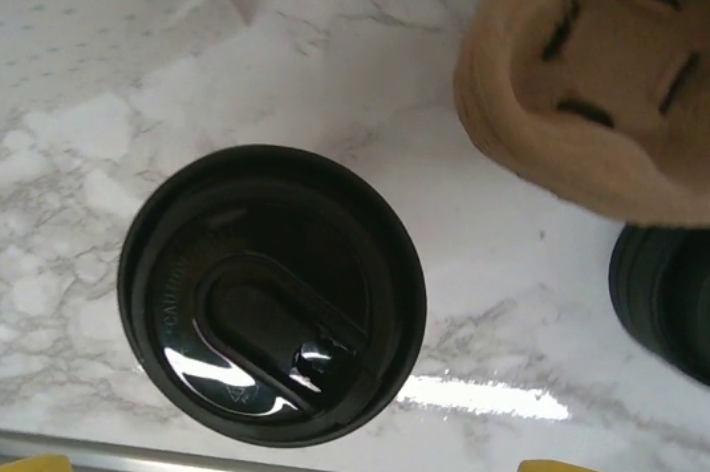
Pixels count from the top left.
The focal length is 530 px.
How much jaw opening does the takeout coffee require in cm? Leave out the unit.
8.5

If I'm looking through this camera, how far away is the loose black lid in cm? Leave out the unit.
20.0

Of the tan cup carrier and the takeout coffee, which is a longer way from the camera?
tan cup carrier

